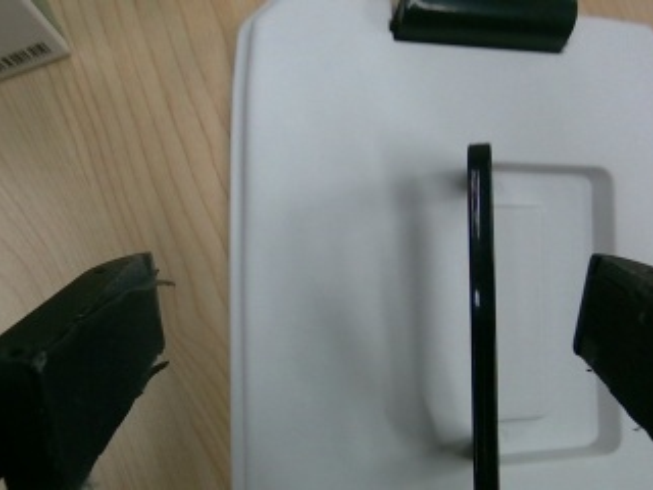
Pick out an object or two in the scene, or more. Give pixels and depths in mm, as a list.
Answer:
- white lid (349, 254): 153 mm

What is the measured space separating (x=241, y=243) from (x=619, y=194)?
5.72 inches

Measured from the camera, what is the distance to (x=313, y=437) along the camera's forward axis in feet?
0.486

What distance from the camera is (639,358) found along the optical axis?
2.90 inches

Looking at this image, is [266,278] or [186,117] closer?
[266,278]

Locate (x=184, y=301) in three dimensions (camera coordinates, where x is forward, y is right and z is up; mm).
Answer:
(171, -55, -22)

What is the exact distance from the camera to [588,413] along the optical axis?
16.9cm

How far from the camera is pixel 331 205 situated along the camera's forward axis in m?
0.152

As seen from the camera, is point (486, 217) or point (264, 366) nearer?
point (486, 217)

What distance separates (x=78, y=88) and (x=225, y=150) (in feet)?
0.193

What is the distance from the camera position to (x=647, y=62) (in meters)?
0.175

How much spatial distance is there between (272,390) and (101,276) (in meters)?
0.084

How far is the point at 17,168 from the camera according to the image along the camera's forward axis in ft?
0.538

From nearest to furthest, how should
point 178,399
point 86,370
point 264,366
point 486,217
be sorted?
point 86,370 → point 486,217 → point 264,366 → point 178,399

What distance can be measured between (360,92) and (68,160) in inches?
4.39

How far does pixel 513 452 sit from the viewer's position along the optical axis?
6.41 inches

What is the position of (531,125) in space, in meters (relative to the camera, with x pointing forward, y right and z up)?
(0.165, 0.077, 0.045)

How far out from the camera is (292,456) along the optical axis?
0.147m
